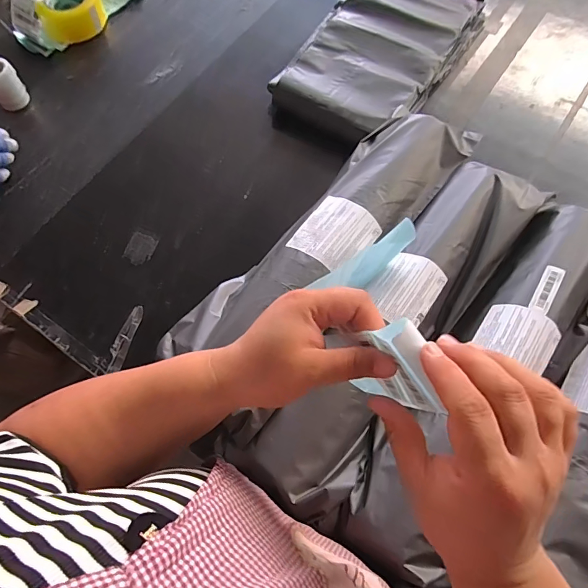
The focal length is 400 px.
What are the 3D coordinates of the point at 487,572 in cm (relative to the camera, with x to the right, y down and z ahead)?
(11.3, 16.5, 23.7)

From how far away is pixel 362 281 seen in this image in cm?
50.7

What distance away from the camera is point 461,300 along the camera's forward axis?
528mm

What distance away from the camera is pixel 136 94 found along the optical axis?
72.1 centimetres

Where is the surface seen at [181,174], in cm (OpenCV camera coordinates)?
(-18.7, -19.2, 65.6)

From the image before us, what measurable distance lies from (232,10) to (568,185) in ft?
2.257

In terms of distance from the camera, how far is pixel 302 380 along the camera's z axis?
0.268m

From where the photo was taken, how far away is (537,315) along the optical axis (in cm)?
48.8

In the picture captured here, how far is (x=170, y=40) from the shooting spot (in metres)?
0.795

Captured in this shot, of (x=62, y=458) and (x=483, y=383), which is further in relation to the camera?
(x=62, y=458)

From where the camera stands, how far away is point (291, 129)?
0.719 m

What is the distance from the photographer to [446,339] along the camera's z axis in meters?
0.269

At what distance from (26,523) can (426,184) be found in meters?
0.577

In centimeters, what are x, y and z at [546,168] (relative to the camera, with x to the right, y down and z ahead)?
(38.8, -19.2, 69.3)

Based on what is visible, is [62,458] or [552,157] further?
[552,157]

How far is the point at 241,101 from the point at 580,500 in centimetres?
74.4

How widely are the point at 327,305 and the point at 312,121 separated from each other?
20.23 inches

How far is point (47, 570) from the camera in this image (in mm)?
168

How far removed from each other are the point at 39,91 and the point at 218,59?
0.340 meters

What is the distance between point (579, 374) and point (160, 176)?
0.632 m

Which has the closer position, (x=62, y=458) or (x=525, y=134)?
(x=62, y=458)

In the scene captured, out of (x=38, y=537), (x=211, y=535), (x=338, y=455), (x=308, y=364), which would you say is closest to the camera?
(x=38, y=537)

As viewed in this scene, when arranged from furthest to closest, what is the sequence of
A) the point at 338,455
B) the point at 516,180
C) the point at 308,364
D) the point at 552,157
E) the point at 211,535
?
the point at 552,157
the point at 516,180
the point at 338,455
the point at 308,364
the point at 211,535
